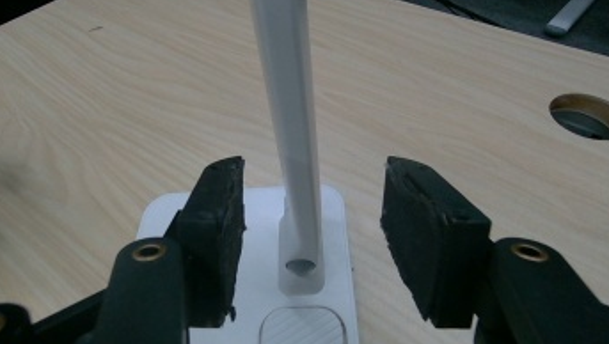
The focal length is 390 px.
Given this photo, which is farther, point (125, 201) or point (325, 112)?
point (325, 112)

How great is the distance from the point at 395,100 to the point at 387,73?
3.4 centimetres

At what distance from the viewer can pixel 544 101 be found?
29.9cm

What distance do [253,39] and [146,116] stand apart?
13.1cm

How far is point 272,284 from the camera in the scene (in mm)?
196

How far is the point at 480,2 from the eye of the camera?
1.584 metres

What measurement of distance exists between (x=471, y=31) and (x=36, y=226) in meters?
0.389

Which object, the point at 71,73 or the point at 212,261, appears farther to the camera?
the point at 71,73

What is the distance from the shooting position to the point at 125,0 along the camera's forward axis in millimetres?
438

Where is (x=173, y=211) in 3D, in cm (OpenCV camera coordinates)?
(-8.0, 2.4, 23.0)

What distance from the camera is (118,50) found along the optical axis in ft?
1.212

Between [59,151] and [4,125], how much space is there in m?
0.071

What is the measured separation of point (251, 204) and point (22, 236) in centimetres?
15.1

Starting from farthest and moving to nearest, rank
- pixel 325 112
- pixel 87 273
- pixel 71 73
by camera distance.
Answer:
pixel 71 73 > pixel 325 112 > pixel 87 273

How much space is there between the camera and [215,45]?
1.200 ft

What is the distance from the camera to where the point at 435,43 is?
35.3cm

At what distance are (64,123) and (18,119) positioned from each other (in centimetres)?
4.4

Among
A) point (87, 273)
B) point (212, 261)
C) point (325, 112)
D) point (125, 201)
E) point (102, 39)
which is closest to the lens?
point (212, 261)

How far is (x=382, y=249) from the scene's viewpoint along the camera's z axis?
225 mm

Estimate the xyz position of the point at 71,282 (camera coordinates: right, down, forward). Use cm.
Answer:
(-13.5, 6.4, 21.6)

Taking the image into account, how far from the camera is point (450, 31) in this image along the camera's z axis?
36.5 cm

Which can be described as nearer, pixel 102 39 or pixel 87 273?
pixel 87 273

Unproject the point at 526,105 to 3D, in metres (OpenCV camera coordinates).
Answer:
(0.166, -0.050, 0.297)
